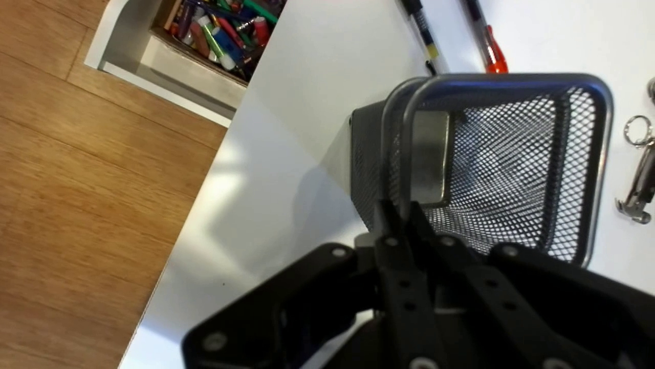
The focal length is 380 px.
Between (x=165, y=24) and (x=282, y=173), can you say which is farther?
(x=165, y=24)

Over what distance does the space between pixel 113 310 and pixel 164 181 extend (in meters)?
0.381

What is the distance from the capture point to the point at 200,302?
0.918 feet

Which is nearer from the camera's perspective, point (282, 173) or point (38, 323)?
point (282, 173)

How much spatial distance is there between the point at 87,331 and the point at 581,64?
1.207 meters

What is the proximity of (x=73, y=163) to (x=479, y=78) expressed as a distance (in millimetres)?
1043

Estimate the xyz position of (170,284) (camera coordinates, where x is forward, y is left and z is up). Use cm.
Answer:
(27.3, 11.6, -7.1)

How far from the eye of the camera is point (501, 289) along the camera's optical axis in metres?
0.095

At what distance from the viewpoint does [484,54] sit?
281 millimetres

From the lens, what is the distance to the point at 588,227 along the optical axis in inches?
7.04

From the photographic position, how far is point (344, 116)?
27.4 centimetres

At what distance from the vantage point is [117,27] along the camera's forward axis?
47.8 centimetres

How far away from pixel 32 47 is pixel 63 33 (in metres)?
0.076

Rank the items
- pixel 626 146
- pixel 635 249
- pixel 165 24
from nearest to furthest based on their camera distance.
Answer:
pixel 626 146 → pixel 635 249 → pixel 165 24

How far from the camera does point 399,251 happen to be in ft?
0.403

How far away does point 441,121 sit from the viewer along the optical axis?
27.9cm

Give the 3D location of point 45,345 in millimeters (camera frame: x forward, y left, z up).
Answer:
(994, 753, -418)

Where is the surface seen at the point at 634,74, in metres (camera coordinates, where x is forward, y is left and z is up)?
(0.309, -0.250, 0.093)

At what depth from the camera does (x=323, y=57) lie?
0.265 metres

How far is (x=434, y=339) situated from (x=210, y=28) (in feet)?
1.872

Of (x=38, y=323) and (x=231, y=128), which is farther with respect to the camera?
(x=38, y=323)

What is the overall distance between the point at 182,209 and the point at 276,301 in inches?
38.37

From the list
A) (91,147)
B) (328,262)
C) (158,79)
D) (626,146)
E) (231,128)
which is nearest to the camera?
(328,262)
